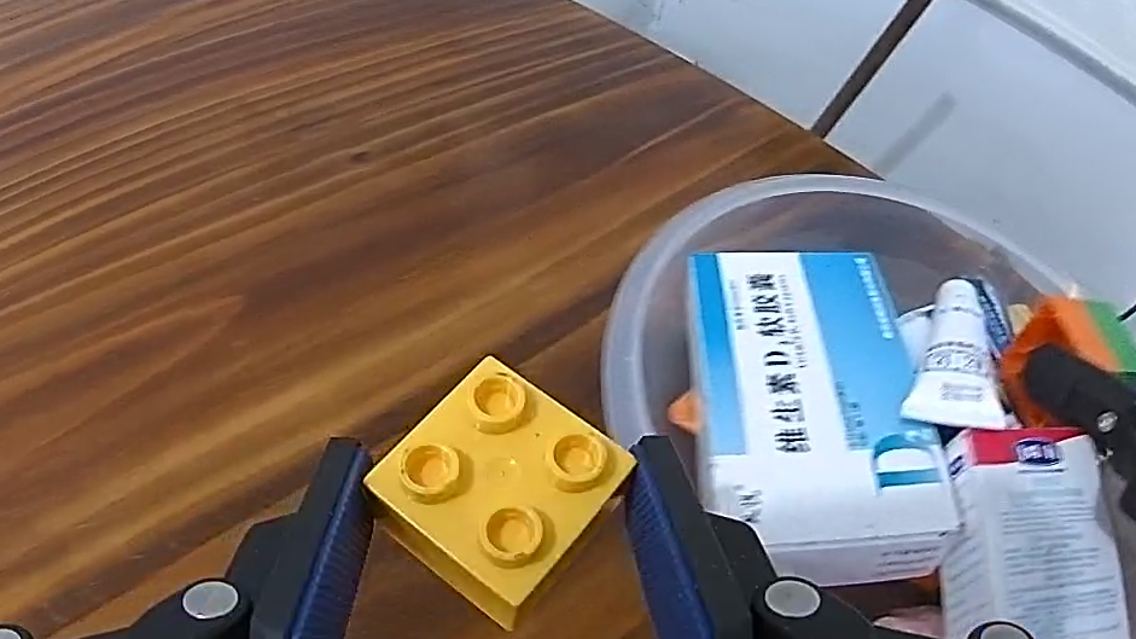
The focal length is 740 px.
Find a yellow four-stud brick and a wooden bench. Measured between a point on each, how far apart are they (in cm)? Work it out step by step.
Yellow four-stud brick: at (491, 506), depth ≈ 10.3 cm
Wooden bench: at (21, 247), depth ≈ 26.9 cm
Difference in the image plane ≈ 20.4 cm
Depth difference = 26.9 − 10.3 = 16.6 cm
Total distance = √(difference in the image plane² + depth difference²) = √(20.4² + 16.6²) = 26.3 cm
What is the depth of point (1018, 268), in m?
0.255
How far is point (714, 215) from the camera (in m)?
0.254
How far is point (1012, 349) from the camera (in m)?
0.187
